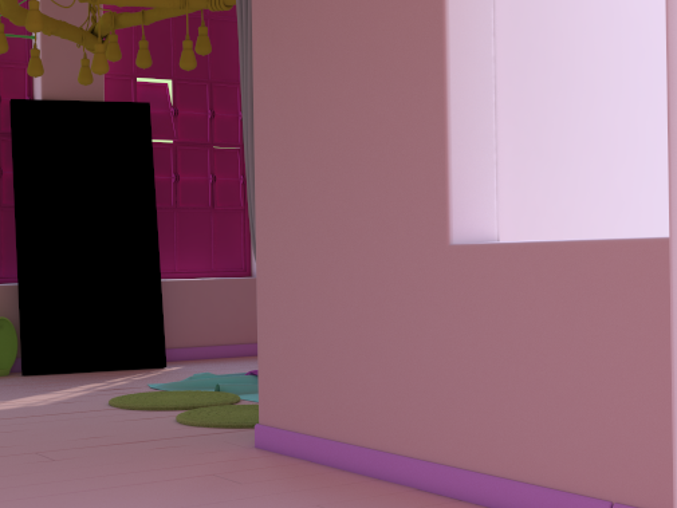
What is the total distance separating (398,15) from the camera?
15.1 ft

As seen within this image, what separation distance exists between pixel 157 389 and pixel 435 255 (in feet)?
13.4

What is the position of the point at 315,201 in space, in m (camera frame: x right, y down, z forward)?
(-0.10, -0.22, 5.10)

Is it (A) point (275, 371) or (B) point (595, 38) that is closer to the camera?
(B) point (595, 38)

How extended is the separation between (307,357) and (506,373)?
127 cm

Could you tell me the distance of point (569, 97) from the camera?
4.82 metres

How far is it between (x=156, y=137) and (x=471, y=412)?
657 cm

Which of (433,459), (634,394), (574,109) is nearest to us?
(634,394)

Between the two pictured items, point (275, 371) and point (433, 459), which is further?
point (275, 371)

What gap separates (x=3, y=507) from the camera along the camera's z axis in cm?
426

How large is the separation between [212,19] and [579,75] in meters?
6.42

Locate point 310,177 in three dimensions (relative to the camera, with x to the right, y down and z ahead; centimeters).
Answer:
(-12, -33, 514)

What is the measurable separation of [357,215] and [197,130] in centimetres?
603

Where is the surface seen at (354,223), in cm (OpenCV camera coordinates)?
(6, -13, 486)

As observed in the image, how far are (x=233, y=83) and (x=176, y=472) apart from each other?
643 cm

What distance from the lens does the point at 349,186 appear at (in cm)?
489

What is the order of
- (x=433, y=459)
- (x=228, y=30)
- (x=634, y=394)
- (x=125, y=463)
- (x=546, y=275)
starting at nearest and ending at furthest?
(x=634, y=394), (x=546, y=275), (x=433, y=459), (x=125, y=463), (x=228, y=30)

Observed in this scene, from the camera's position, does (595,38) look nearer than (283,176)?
Yes

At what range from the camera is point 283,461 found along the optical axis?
202 inches

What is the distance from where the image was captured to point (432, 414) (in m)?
4.46

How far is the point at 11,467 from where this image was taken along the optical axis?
16.7 ft

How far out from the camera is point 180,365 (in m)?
9.87

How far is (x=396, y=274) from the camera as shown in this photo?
4.63 m
